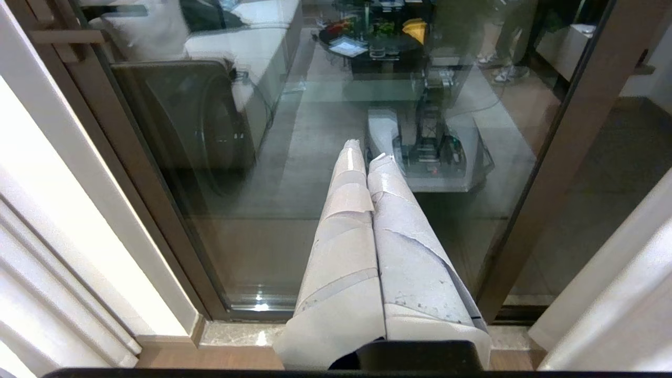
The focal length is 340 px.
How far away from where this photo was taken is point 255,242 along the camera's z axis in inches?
41.00

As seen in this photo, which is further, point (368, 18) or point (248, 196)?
point (248, 196)

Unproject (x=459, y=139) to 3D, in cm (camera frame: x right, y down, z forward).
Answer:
(26.7, -12.5, 73.9)

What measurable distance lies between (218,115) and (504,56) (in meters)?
0.572

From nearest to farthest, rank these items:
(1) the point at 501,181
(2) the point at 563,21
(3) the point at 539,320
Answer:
(2) the point at 563,21 < (1) the point at 501,181 < (3) the point at 539,320

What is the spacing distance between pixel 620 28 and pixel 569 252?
613 mm

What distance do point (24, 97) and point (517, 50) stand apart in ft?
2.848

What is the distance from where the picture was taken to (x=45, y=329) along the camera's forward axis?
919mm

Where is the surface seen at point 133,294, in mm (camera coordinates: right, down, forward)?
(-613, 295, 1030)

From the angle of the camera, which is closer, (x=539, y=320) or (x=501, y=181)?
(x=501, y=181)

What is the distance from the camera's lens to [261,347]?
4.149ft

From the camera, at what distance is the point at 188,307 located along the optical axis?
3.942 feet

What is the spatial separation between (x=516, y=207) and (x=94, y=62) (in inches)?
37.70

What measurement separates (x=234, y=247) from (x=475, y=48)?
839 mm

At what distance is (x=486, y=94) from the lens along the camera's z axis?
2.158 feet

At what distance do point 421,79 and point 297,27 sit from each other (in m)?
0.250

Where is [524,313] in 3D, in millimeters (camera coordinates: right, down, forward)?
(645, 397, 1165)

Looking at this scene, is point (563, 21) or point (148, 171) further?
point (148, 171)

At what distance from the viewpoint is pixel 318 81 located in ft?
2.205

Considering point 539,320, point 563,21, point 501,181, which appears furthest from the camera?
point 539,320

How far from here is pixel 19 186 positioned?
2.373ft

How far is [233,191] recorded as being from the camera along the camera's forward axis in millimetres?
892

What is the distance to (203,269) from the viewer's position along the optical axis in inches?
43.00
